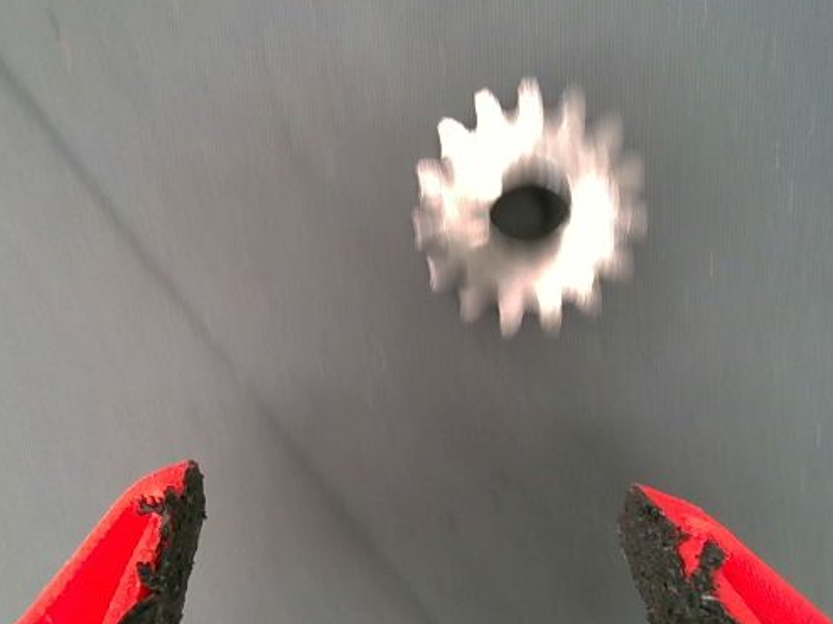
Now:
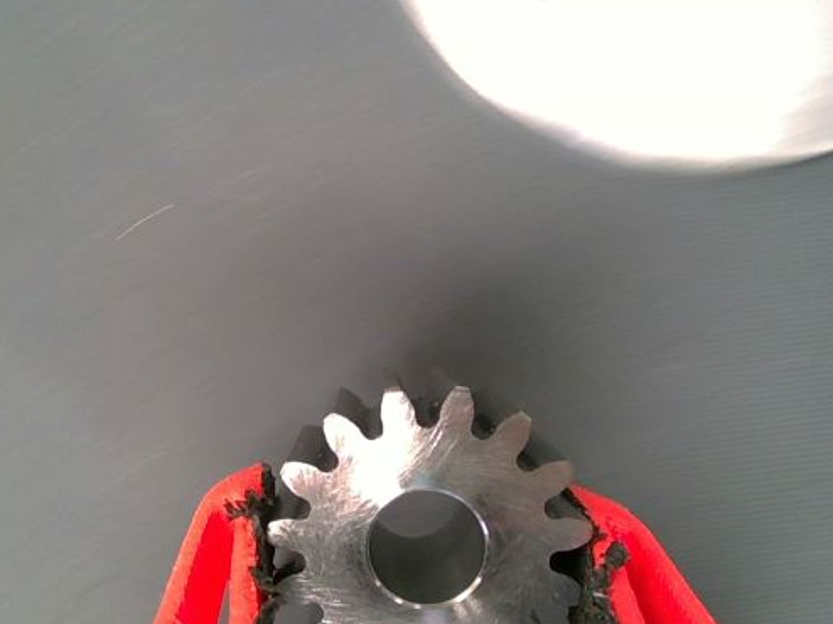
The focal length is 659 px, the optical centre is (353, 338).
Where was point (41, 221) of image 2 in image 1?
out of view
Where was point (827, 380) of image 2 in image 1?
out of view
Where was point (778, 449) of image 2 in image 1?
out of view
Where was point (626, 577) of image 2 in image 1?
on the gripper
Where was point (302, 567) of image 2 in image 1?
moved
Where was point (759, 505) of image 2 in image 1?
out of view
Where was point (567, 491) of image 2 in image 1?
on the gripper
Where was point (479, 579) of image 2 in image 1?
moved
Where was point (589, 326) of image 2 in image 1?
out of view
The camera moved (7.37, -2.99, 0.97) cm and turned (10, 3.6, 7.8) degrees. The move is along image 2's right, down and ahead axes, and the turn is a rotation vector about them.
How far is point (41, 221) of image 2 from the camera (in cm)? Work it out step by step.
In image 1: out of view, so can't triangulate
Depth by eye ≈ 13.1 cm
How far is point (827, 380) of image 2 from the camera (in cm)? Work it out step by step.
In image 1: out of view, so can't triangulate
Depth by eye ≈ 13.2 cm
